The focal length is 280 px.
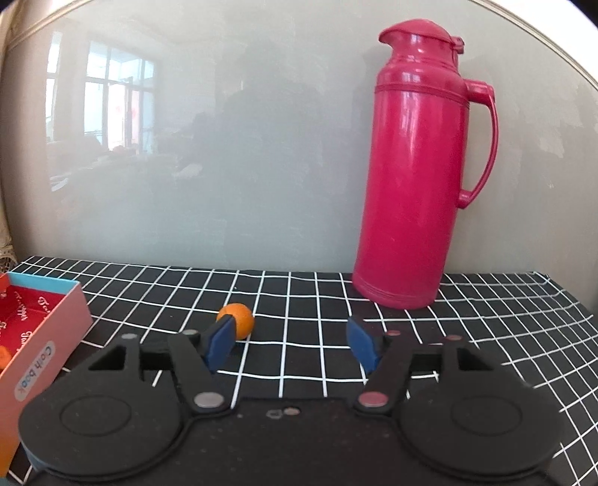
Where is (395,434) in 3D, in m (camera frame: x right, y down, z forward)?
(0.021, 0.037, 0.045)

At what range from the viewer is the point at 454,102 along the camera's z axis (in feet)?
0.808

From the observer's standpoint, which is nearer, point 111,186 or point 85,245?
point 111,186

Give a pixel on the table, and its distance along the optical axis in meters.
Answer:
[483,325], 0.306 meters

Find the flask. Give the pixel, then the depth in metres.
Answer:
[411,168], 0.290 metres

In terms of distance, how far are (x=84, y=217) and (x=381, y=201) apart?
20.32 inches

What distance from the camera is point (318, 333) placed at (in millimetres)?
300

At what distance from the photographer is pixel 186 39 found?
313 mm

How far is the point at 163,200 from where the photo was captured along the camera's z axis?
0.415 metres

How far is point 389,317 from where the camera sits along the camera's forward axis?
0.328m

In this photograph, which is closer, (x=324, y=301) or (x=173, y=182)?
(x=324, y=301)

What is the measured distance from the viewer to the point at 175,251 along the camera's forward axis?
1.466 feet

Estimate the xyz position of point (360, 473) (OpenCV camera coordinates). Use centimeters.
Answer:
(1.2, 3.8, 3.6)

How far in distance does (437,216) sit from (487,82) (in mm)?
304

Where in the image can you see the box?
(41, 337)

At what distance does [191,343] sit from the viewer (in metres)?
0.084

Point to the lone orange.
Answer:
(240, 320)

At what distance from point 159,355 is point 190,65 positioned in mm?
422

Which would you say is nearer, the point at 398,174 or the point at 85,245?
the point at 398,174

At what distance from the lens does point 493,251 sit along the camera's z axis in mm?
448

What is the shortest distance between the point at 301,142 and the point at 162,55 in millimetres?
273
